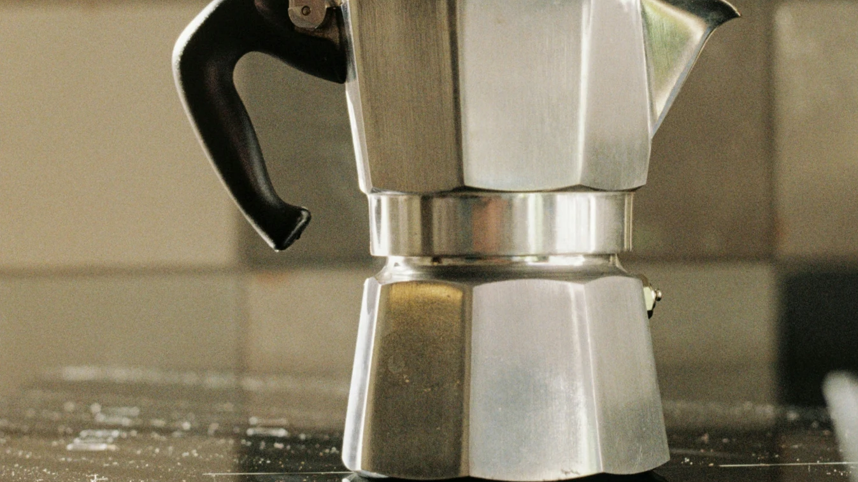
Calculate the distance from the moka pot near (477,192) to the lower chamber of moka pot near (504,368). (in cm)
5.0
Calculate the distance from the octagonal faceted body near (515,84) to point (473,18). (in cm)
2.2
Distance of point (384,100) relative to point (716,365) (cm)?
26.9
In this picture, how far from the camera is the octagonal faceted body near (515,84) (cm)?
52.9
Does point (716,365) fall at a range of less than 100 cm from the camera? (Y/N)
Y
